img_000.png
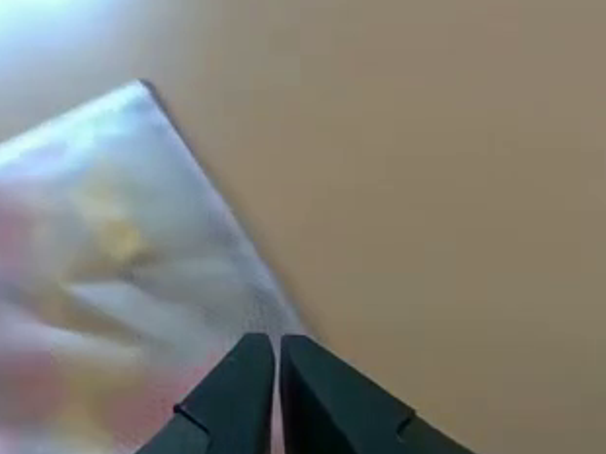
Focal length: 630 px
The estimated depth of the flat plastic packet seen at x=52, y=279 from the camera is 36.7 cm.
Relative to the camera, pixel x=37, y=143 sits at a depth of 45.0 cm.
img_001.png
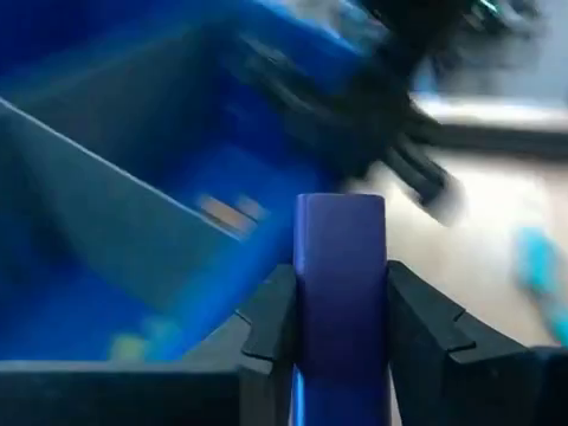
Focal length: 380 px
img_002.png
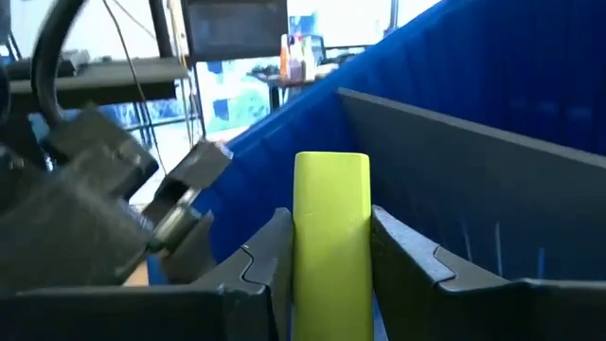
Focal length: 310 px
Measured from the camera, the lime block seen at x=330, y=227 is 9.2 cm away.
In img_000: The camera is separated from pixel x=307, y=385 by 8.4 cm.
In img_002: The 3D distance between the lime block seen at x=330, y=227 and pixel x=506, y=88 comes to 38.8 cm.
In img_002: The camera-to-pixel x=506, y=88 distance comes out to 37.2 cm.
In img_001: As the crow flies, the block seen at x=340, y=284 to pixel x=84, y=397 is 6.4 cm.
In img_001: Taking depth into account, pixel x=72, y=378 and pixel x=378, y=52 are 25.1 cm apart.
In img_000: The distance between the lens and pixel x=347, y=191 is 38.6 cm.
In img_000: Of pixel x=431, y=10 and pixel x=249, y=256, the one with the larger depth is pixel x=431, y=10.
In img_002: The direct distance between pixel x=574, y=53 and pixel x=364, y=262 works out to 35.6 cm.
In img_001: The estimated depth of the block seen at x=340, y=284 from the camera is 9.1 cm.
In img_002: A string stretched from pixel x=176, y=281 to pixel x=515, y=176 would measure 20.5 cm.
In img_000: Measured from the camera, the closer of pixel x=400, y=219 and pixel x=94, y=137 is pixel x=400, y=219.
